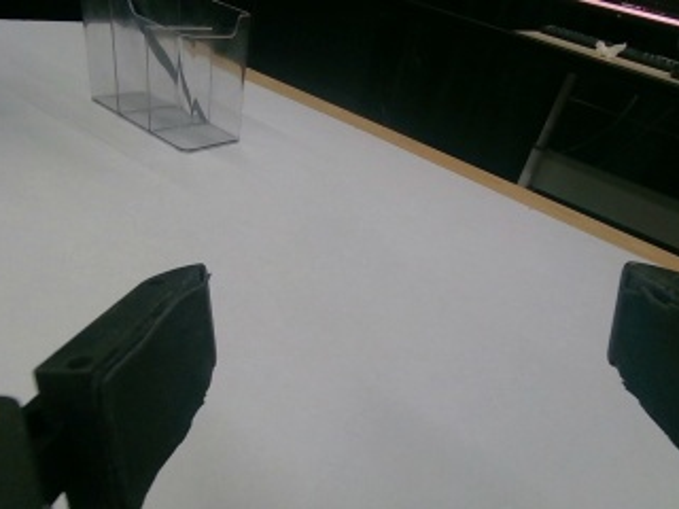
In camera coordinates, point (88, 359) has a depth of 6.2 cm.
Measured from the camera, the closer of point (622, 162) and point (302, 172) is point (302, 172).
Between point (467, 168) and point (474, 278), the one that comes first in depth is point (474, 278).
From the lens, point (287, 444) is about 17.6 cm away.
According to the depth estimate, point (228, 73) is 35.7 cm from the camera.
